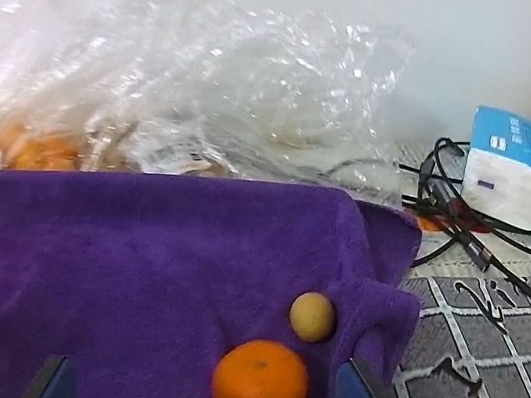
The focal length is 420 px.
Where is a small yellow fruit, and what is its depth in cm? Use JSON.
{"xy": [312, 315], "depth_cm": 20.7}
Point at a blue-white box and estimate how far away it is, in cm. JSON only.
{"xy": [513, 180], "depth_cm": 27.0}
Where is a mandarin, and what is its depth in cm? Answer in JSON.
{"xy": [259, 386], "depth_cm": 16.8}
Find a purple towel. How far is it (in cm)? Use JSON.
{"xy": [143, 266], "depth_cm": 26.3}
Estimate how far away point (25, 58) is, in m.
0.337
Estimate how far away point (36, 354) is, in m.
0.213
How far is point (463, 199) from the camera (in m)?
0.303
